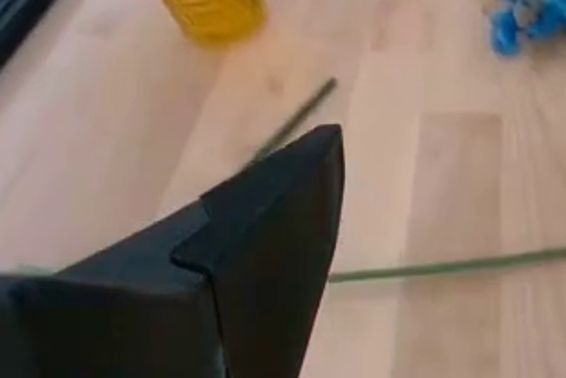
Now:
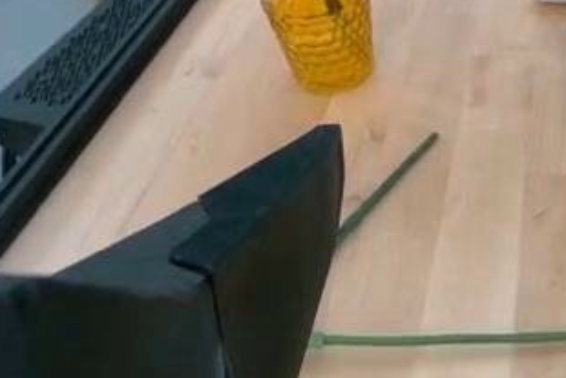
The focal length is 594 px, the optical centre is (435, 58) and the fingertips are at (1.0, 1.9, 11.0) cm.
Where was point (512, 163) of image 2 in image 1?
[410, 104]
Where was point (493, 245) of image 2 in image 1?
[389, 184]
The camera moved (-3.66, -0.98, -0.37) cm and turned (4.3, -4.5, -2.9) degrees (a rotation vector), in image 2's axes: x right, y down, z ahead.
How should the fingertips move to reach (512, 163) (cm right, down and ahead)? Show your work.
Same point in image 1: (410, 104)
Lens distortion: small
Corrected for the turn = (410, 104) rotated by (-4.3, 4.5, 2.9) degrees = (453, 149)
Disparity in x = 453 − 512 = -59 px
Pixels from centre = 453 − 435 = 18 px
Depth = (focal length × move right − pixels from centre × move ahead) ÷ disparity = (594 × (-3.66) − 18 × (-0.37)) ÷ (-59) = (-2174.04 − (-6.66)) ÷ (-59) = -2167.38 ÷ (-59) = 36.7 cm
Right of the camera = (x − centre x) × depth ÷ focal length = (512 − 435) × 36.7 ÷ 594 = 4.8 cm
Down from the camera = (y − centre y) × depth ÷ focal length = (163 − 58) × 36.7 ÷ 594 = 6.5 cm
Offset = (right, down, depth) − fingertips = (4.8, 6.5, 36.7) − (1.0, 1.9, 11.0) = (3.8, 4.6, 25.7) cm
Between the fingers? no
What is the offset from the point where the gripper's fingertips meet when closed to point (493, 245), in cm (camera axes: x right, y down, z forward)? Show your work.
Same point in image 1: (389, 184)
Lens distortion: small
Corrected for the turn = (389, 184) rotated by (-4.3, 4.5, 2.9) degrees = (428, 230)
Disparity in x = 428 − 493 = -65 px
Pixels from centre = 428 − 435 = -7 px
Depth = (focal length × move right − pixels from centre × move ahead) ÷ disparity = (594 × (-3.66) − (-7) × (-0.37)) ÷ (-65) = (-2174.04 − 2.59) ÷ (-65) = -2176.63 ÷ (-65) = 33.5 cm
Right of the camera = (x − centre x) × depth ÷ focal length = (493 − 435) × 33.5 ÷ 594 = 3.3 cm
Down from the camera = (y − centre y) × depth ÷ focal length = (245 − 58) × 33.5 ÷ 594 = 10.5 cm
Offset = (right, down, depth) − fingertips = (3.3, 10.5, 33.5) − (1.0, 1.9, 11.0) = (2.3, 8.6, 22.5) cm
Between the fingers? no
